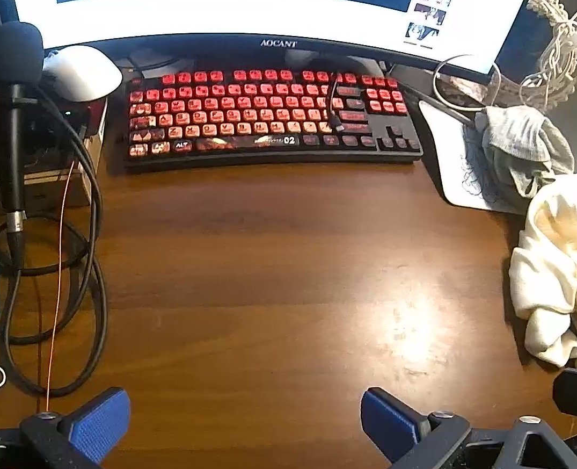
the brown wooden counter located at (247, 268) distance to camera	37.6 cm
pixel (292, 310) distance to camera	36.1 cm
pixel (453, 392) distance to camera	34.1 cm
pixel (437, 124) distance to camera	52.0 cm
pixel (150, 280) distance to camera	35.2 cm
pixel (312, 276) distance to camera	38.4 cm
